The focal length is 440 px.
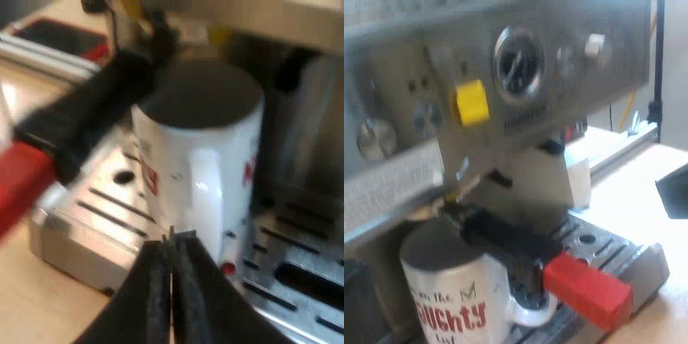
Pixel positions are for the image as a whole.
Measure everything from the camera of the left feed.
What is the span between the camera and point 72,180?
0.185m

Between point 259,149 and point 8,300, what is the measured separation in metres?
0.232

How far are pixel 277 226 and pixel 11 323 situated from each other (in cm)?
21.4

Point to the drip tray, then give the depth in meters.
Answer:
[315,287], 0.293 meters

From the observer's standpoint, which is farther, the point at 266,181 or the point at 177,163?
the point at 266,181

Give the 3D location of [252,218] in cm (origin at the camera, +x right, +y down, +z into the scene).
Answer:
(6.1, 3.6, 33.2)

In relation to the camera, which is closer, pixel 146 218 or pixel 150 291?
pixel 150 291

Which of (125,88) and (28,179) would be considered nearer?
(28,179)

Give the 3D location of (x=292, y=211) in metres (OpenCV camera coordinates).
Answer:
(0.092, 0.030, 0.337)

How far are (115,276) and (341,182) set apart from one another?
0.590 feet

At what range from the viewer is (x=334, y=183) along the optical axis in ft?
1.086

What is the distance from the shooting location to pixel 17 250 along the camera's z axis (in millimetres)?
381

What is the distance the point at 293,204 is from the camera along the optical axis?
341 millimetres

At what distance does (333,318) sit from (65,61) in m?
0.448

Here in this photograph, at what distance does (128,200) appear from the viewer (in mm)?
349

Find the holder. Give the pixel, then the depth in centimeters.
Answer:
[86, 107], 20.0 centimeters

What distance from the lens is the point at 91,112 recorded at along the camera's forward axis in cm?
19.9

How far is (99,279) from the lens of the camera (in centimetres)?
32.7

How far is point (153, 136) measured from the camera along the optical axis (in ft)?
0.842
